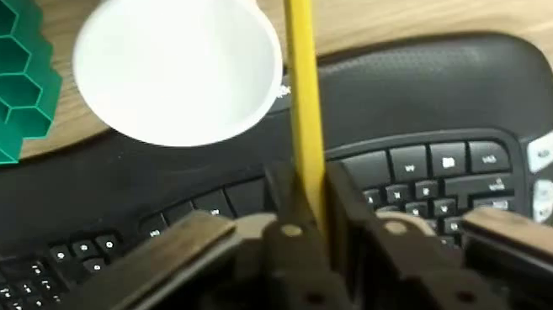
Distance of the spot at pixel <244, 28> relative to the tapered white cup seen at <179, 26>? Tell me briefly.
=> Estimated: 25 mm.
Tell me by how much the spot at pixel <181, 102> is farther from the camera than the slender pencil seen at <300, 17>. Tell me briefly.
=> Estimated 97 mm.
How much further from the camera does the spot at pixel <493, 88> appear to be than the tapered white cup seen at <179, 26>? Tell me briefly.
=> Roughly 156 mm.
Tell me how much more distant the spot at pixel <406, 184> is than the spot at pixel <244, 28>. Answer in a sentence.
=> My estimate is 187 mm.
Not the pixel distance, the real one: how far is the slender pencil seen at <300, 17> from the spot at pixel <181, 102>? Tell me briefly.
=> Close to 109 mm.
Tell me the depth offset from the spot at pixel <57, 65> to the spot at pixel <25, 268>. Tell me briefly.
=> Around 93 mm deeper.
